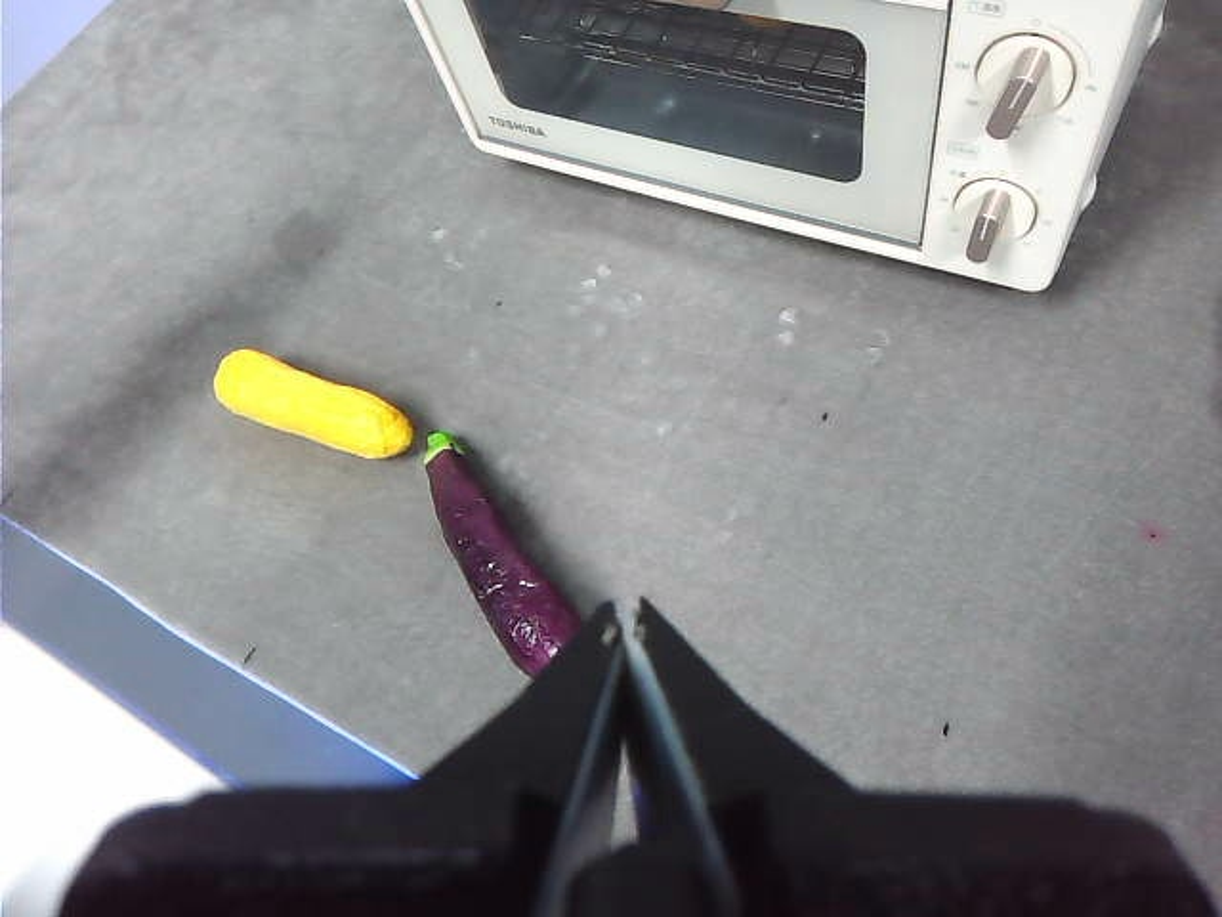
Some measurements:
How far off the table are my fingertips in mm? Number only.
282

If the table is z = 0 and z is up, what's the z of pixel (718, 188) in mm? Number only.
42

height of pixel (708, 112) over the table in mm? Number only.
87

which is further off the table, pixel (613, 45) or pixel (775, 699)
pixel (613, 45)

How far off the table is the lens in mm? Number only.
410

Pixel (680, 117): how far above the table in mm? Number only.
80

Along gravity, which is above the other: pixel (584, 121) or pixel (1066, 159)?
pixel (1066, 159)

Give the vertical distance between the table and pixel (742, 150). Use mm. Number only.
72

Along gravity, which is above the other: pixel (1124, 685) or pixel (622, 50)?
pixel (622, 50)

